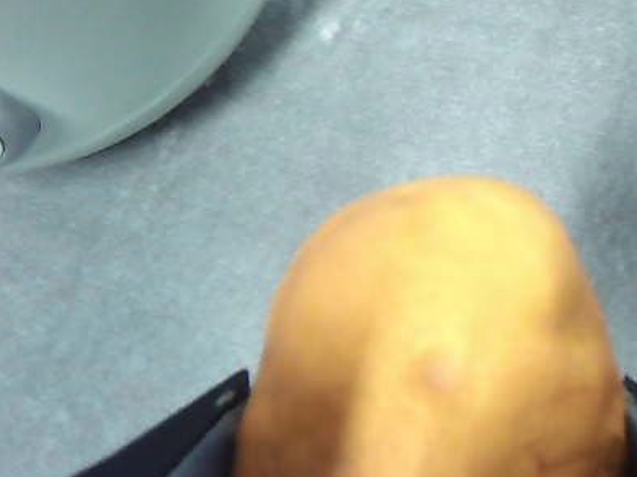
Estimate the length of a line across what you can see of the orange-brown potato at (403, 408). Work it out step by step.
True size: about 5.6 cm
Edge pixels: (245, 408), (624, 408)
Apparent size = 624 - 245 = 379 px
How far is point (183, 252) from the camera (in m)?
0.298
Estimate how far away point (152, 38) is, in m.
0.245
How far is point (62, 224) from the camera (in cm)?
30.9
